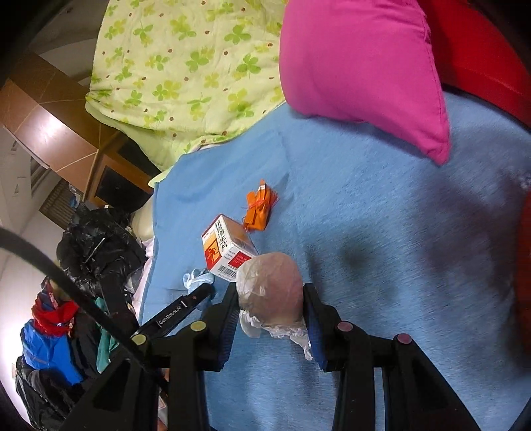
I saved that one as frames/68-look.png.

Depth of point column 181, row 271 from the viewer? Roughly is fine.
39 cm
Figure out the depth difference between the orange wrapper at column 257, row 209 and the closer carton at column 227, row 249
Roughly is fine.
5 cm
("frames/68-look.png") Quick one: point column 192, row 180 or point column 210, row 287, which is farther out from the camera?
point column 192, row 180
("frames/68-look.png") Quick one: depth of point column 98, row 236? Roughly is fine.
68 cm
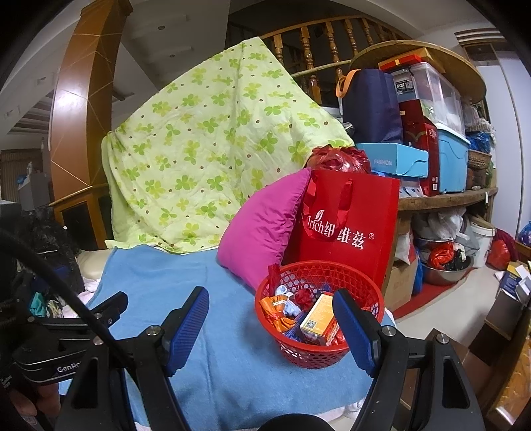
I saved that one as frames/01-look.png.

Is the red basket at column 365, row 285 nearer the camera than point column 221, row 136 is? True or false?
true
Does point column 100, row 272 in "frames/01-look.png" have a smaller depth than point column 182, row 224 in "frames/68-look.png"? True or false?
false
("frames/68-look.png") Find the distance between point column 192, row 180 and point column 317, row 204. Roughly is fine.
44 cm
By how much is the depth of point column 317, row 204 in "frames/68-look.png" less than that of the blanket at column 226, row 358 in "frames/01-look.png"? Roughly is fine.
14 cm
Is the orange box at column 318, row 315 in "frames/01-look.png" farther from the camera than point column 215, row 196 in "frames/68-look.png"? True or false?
false
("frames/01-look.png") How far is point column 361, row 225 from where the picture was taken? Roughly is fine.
43 cm
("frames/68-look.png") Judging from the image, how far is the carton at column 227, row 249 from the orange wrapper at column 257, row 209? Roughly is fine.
7 cm
